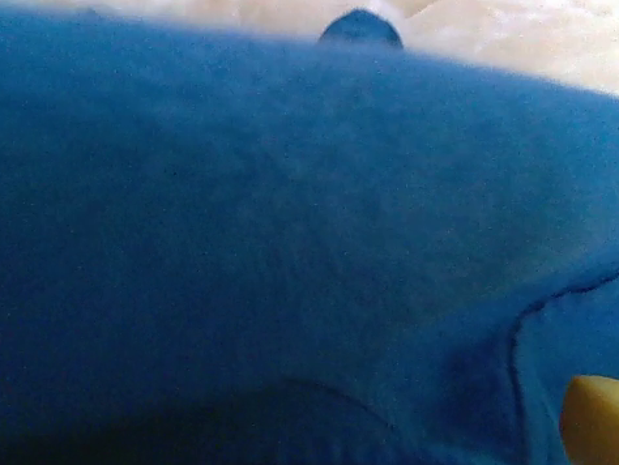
What's the range from the camera to the surface at (555, 18), in mm?
Answer: Approximately 227 mm.
What's the distance from my viewpoint to the surface at (329, 1), in mm?
Answer: Approximately 273 mm.
Distance between the surface at (486, 20) and the surface at (165, 15) please
In mm, please.
Answer: Approximately 191 mm.
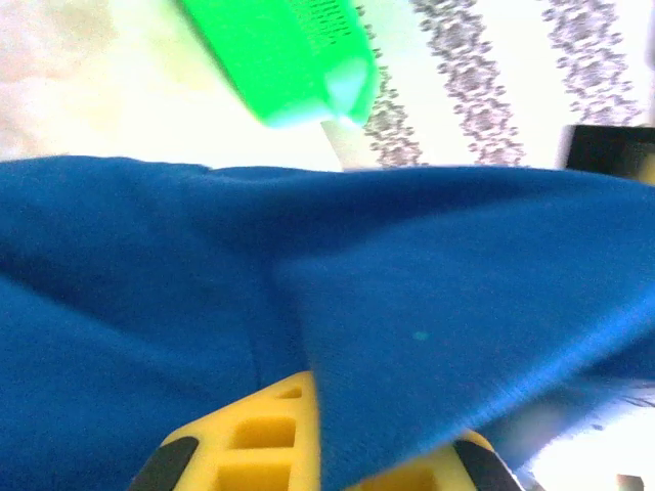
What's the range from the camera to the surface at (536, 381), in mm?
Answer: Approximately 64 mm.
What's the distance from my viewpoint to the surface at (281, 112), in mm?
Answer: Approximately 409 mm.
Distance between the surface at (67, 27) and the surface at (536, 381) please
In mm, please.
Answer: Approximately 329 mm.
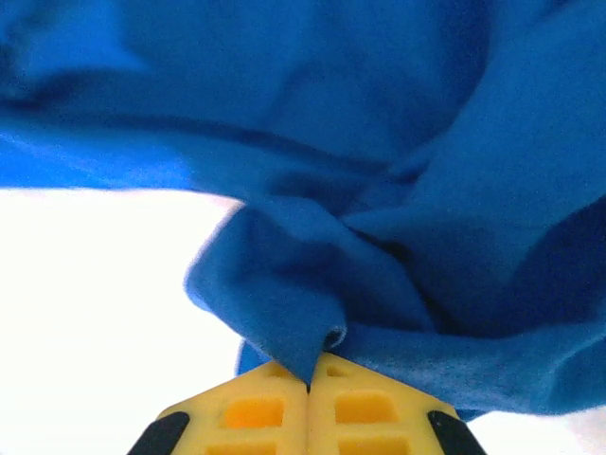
What's the range from the camera to the surface at (388, 174), in mm?
Answer: Approximately 123 mm.
What's the distance from my viewpoint to the surface at (492, 113), in mm?
Answer: Approximately 92 mm.
Distance between the surface at (388, 174) and the surface at (454, 256) please
In mm, please.
Answer: Approximately 34 mm.
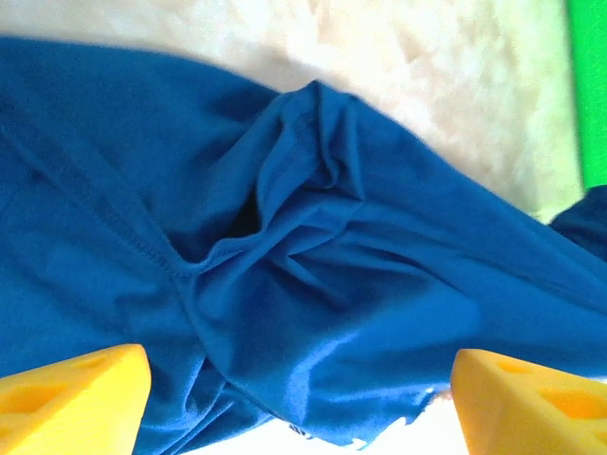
What's the range from the camera to the surface at (43, 173), in mm?
Answer: Approximately 163 mm.
What's the distance from my viewpoint to the surface at (364, 324), in mm?
Answer: Approximately 191 mm.
Distance between the surface at (73, 45) and the surface at (364, 324) please
In mm, please.
Answer: Approximately 193 mm.
